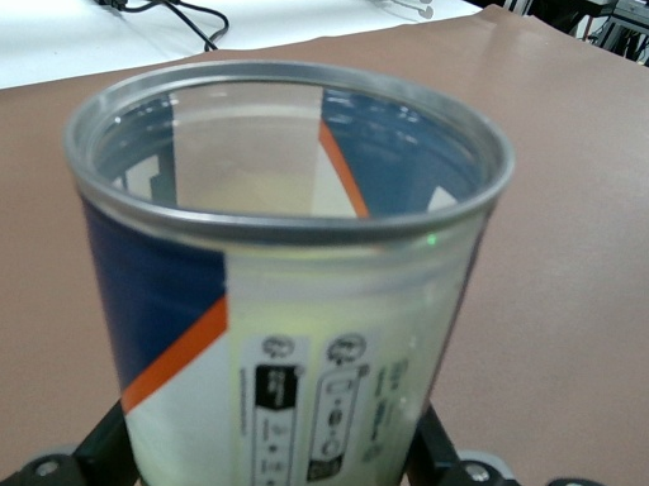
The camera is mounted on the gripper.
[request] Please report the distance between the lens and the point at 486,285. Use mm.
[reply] That's 376 mm.
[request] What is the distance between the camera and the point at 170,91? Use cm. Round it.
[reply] About 12 cm from the camera.
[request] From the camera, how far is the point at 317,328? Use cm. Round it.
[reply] That's 8 cm.
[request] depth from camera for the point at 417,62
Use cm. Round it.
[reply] Close to 71 cm.
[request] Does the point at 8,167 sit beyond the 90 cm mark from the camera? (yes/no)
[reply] No
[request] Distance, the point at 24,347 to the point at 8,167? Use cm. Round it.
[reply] Around 18 cm, point to point.
